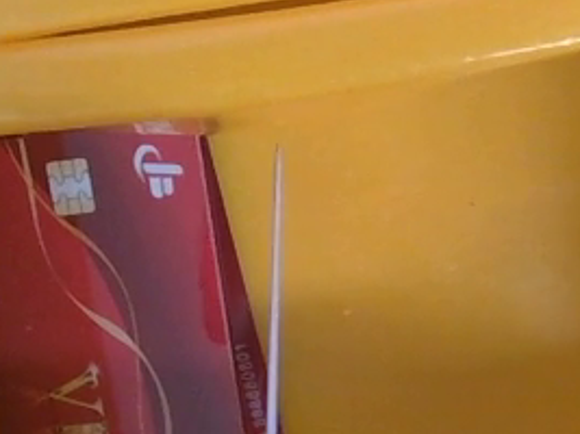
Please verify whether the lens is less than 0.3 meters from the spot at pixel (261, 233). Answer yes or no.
yes
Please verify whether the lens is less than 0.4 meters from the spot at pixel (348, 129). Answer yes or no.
yes
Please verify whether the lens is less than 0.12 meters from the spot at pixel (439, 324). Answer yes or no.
no
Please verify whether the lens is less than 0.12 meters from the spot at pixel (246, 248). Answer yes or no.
no
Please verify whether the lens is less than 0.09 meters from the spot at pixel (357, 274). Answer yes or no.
no
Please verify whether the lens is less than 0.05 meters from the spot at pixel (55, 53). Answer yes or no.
no
